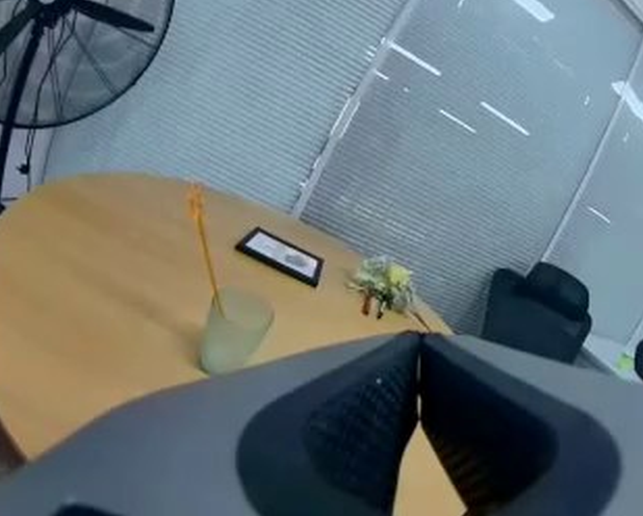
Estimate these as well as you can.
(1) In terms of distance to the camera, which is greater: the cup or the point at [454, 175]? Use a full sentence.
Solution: Between the cup and the point at [454, 175], the one lying at greater depth is the point at [454, 175].
